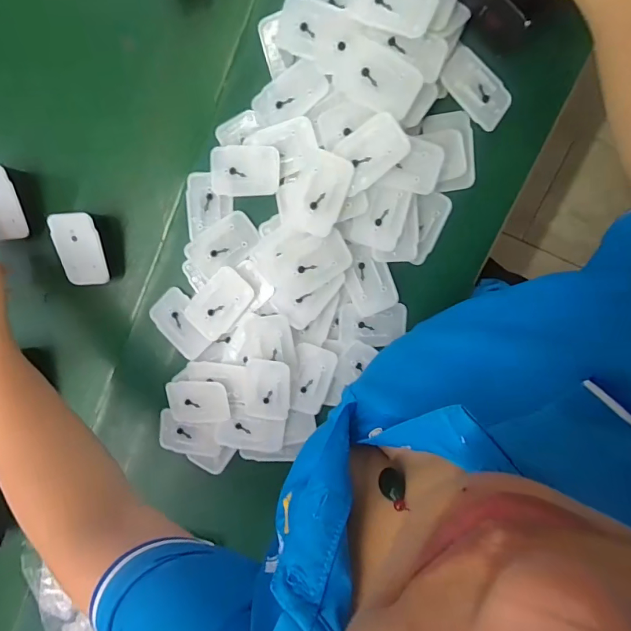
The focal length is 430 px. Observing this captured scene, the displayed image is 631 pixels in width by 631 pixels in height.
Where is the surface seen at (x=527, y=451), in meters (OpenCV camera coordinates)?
(0.086, 0.055, 0.173)

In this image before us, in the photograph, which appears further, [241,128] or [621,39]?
[241,128]

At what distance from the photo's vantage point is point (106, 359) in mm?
475

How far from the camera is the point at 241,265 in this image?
407 millimetres

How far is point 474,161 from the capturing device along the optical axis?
0.401m

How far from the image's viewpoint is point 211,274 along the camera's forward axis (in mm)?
414

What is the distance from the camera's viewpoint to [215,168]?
405 millimetres

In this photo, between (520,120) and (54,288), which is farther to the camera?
(54,288)

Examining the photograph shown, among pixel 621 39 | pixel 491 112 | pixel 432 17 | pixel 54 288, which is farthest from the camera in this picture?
pixel 54 288

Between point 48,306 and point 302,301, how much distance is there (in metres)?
0.275

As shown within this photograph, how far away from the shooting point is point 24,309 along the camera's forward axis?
0.442 m

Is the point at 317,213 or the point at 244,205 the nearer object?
the point at 317,213

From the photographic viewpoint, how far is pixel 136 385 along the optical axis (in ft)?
1.528

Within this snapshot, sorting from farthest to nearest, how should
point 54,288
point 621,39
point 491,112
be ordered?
point 54,288 > point 491,112 > point 621,39

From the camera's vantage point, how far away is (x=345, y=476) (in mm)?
252

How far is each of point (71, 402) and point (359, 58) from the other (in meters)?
0.445

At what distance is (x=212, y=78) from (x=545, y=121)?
1.031 feet

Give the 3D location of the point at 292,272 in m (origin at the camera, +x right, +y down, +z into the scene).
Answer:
(-0.021, -0.039, 0.395)

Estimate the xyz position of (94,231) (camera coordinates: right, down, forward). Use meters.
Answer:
(-0.210, -0.080, 0.405)

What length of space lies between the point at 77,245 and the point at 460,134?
37.2cm

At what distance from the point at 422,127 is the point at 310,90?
0.109 metres

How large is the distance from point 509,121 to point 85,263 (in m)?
0.422

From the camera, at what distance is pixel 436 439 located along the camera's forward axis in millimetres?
206
